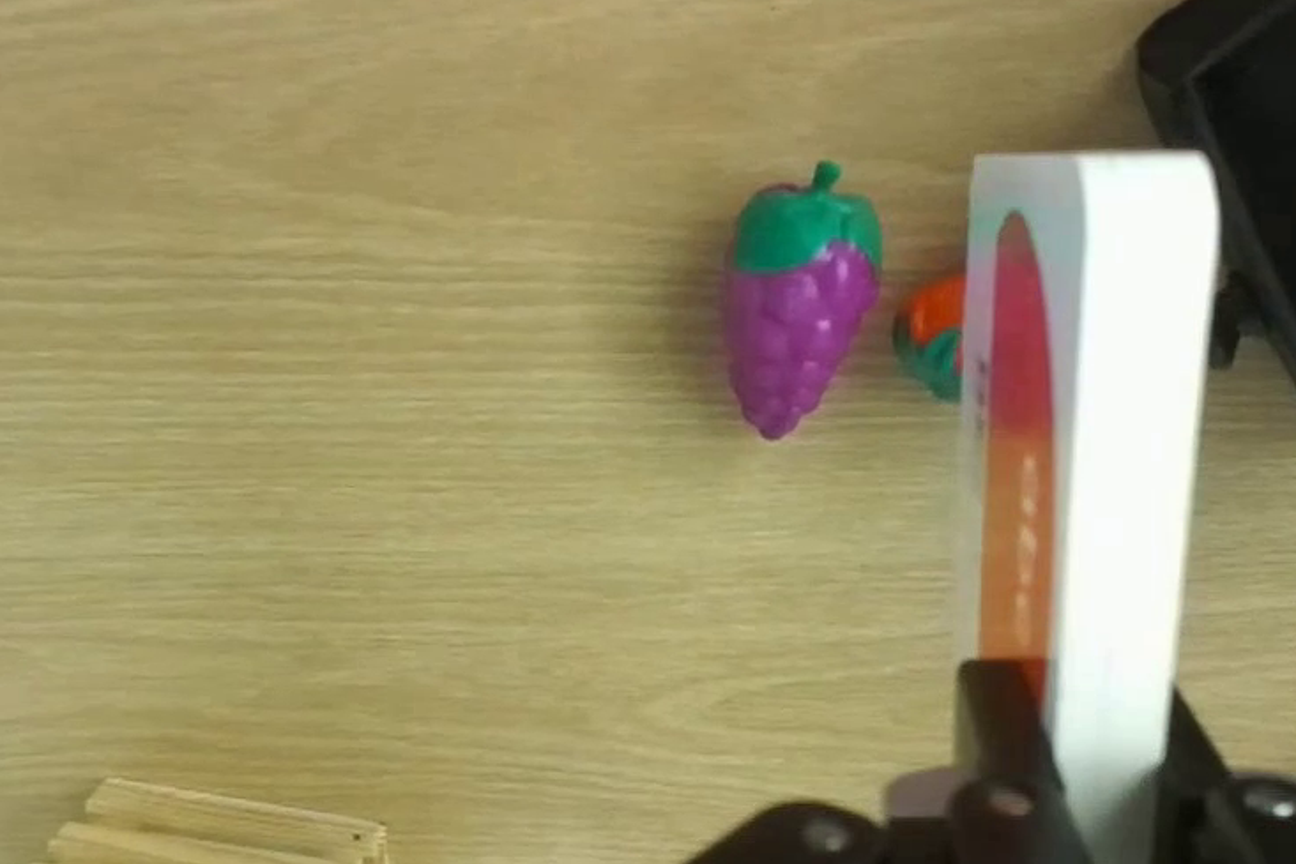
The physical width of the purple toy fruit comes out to 1.6 inches.
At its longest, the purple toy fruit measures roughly 2.7 inches.
